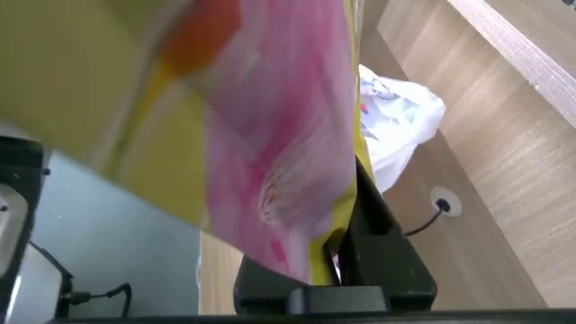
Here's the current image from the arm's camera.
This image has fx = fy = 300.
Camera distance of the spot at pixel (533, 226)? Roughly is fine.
16 in
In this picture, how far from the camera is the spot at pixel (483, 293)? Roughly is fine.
16 in
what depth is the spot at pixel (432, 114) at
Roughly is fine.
17 in
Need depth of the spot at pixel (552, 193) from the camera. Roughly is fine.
15 in
